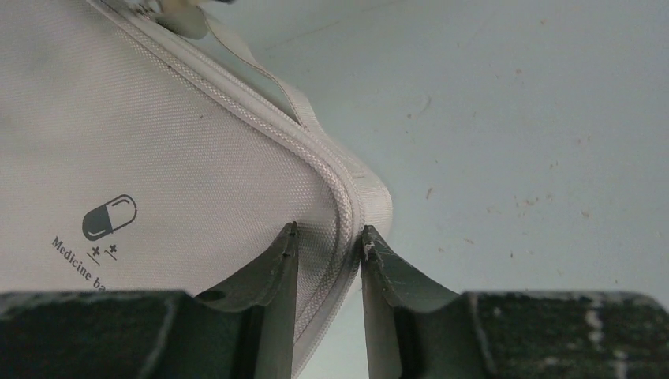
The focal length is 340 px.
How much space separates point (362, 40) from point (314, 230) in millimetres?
137

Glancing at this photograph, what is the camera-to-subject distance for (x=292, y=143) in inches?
5.39

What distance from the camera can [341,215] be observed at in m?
0.14

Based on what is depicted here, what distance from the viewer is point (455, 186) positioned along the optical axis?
206mm

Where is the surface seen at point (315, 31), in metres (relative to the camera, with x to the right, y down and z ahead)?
(-0.014, -0.106, 0.226)

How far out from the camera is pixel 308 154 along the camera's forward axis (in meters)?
0.14

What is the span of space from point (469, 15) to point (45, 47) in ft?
0.76

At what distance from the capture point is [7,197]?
0.20 meters

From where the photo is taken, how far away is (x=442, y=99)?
20.4cm

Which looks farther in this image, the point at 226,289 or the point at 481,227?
the point at 481,227

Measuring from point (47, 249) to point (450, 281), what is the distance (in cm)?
24.2

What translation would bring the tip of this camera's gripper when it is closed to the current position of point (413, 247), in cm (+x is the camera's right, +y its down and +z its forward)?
(5.1, 1.8, 6.8)

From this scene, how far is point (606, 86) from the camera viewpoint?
0.18 meters

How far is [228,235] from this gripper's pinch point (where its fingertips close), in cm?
5.0

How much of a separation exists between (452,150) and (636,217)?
100mm

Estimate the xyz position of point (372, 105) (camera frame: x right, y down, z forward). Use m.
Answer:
(0.023, -0.054, 0.218)

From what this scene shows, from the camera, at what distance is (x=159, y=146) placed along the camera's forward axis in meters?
0.16

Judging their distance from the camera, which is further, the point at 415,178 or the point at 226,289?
the point at 415,178

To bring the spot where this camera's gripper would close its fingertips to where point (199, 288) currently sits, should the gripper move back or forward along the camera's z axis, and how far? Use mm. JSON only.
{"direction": "forward", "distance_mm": 19}

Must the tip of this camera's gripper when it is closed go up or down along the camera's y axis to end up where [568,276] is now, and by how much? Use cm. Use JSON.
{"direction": "down", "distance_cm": 3.0}

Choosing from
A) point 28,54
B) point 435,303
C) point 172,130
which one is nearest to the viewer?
point 435,303

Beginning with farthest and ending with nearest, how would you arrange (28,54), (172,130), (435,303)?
(28,54)
(172,130)
(435,303)

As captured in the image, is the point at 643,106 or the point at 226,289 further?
the point at 643,106

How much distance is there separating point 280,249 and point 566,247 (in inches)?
6.60

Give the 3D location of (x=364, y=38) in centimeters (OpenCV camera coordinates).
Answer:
(1.8, -9.7, 21.6)

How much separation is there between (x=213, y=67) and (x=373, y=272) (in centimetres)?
11.6

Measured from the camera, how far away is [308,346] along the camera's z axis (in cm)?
14.6
